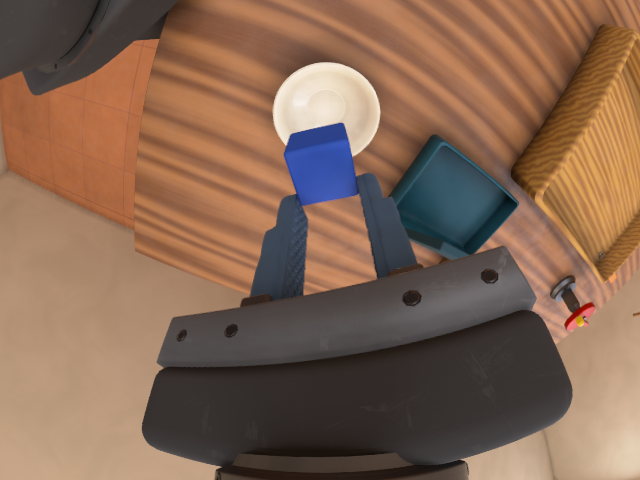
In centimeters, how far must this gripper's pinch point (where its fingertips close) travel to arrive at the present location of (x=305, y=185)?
1.9

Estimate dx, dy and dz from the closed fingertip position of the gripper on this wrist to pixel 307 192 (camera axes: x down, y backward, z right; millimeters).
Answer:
(-2, 9, -13)

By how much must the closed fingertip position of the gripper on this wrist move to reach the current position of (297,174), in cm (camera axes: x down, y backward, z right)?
(-1.0, 1.6, -1.8)

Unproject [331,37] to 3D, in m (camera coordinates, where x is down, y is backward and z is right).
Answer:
(-0.219, -0.232, 0.012)

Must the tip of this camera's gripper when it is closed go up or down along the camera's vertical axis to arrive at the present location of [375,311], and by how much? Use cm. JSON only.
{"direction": "down", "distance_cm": 4.1}

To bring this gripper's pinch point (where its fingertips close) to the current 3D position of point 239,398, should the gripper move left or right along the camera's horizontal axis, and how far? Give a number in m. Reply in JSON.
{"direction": "left", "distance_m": 0.025}

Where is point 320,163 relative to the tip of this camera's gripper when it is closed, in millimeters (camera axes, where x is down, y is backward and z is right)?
(-15, 20, -6)

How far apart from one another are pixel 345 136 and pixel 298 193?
0.131 ft

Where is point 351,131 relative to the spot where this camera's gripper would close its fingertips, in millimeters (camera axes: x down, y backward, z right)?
(-101, -138, 30)

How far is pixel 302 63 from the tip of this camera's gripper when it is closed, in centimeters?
20.1

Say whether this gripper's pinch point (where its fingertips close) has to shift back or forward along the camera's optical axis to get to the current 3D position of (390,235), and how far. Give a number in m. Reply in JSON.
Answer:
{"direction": "back", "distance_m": 0.055}

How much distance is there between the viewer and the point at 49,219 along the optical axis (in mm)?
1025

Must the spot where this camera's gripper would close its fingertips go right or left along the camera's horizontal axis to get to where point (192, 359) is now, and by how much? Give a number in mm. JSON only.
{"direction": "left", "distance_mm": 44}

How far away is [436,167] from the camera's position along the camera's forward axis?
32.8 centimetres

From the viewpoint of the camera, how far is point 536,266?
1.510 ft

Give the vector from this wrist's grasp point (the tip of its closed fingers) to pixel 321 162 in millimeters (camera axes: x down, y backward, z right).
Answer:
(-16, 20, -6)

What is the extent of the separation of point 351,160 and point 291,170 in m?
0.031

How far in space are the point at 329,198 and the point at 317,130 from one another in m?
0.041

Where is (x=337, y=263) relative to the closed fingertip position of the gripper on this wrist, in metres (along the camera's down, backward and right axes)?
(0.063, -0.296, 0.023)

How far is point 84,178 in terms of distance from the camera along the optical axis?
1098mm
